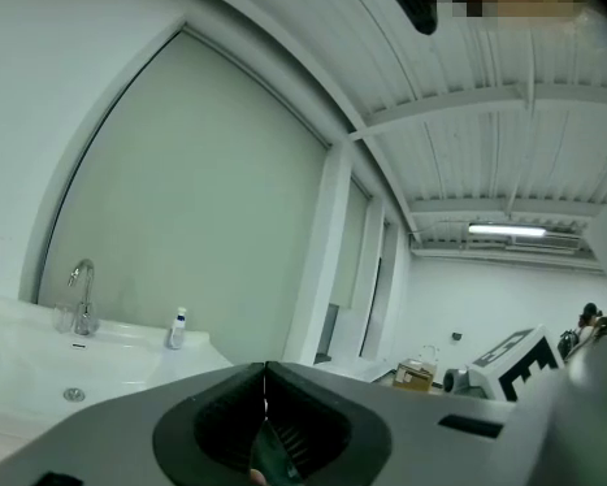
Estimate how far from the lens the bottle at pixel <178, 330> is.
21.7in.
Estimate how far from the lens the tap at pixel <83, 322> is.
12.7in.
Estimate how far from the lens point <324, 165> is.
66.2in.
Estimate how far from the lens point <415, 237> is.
132.5in.
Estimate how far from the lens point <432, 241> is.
143.9in.
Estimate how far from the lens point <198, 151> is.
33.6in.
